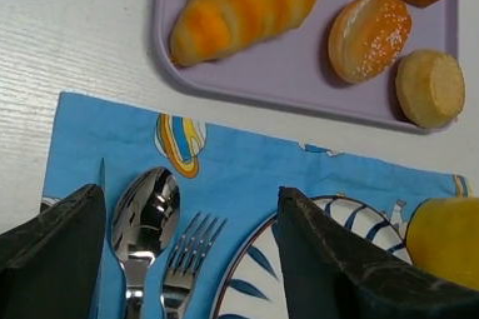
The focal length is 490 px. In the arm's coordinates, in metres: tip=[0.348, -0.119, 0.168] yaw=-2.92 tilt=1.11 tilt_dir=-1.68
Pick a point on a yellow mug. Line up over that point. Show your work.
Yellow mug: pixel (475, 243)
Spot straight below the gripper: (55, 200)
Gap right in the picture ~ 0.294 m
Gap up in the picture ~ -0.031 m
Picture right, in the arm's axes = (cos(yaw), sin(yaw)) = (cos(-2.92), sin(-2.92)) = (-0.976, -0.220)
Picture up, in the arm's axes = (-sin(yaw), cos(yaw)) = (0.220, -0.976)
Move = gap right * picture right + gap up * picture up = 0.294 * (-0.976, -0.220) + (-0.031) * (0.220, -0.976) = (-0.294, -0.034) m
Target = tip + move = (0.348, -0.119) + (-0.294, -0.034) = (0.054, -0.153) m
Length of the move = sqrt((-0.294)**2 + (-0.034)**2) = 0.296 m
Lined up to begin with (within 0.02 m)? 0.296 >= 0.02, so no
